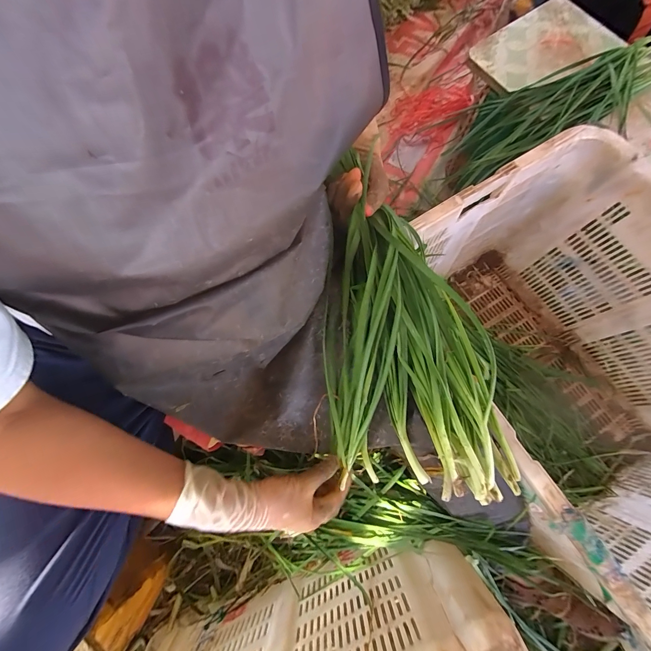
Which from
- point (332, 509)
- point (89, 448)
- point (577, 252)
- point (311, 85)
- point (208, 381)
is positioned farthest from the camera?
point (577, 252)

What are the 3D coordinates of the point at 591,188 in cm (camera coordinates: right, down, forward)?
(48.7, -25.0, 56.8)

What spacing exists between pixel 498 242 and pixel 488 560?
0.70m

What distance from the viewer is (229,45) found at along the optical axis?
0.17 metres

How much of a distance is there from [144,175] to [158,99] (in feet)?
0.13

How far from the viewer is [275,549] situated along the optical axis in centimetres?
59.0

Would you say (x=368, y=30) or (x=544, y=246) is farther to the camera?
(x=544, y=246)

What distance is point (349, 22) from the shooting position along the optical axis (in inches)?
7.59

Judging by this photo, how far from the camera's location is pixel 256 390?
0.43 m

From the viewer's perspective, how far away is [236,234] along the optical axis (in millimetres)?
228

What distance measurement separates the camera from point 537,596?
543 millimetres

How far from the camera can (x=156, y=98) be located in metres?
0.16

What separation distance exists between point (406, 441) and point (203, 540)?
1.732ft

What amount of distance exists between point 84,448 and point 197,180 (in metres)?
0.26

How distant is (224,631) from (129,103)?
0.78 metres

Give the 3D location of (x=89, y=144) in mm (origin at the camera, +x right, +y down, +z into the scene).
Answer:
(-118, -91, 156)

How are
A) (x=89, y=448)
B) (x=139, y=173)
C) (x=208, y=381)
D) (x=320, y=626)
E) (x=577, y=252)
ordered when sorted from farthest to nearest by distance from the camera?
(x=577, y=252)
(x=320, y=626)
(x=208, y=381)
(x=89, y=448)
(x=139, y=173)

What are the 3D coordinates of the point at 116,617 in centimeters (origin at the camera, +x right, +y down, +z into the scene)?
(-33.4, 46.7, 49.7)

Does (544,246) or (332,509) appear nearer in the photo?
(332,509)

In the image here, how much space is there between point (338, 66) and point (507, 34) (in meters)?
0.77

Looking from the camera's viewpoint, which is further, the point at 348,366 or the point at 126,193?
the point at 348,366

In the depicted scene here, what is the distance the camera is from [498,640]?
0.34 meters

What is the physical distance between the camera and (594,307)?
0.69m
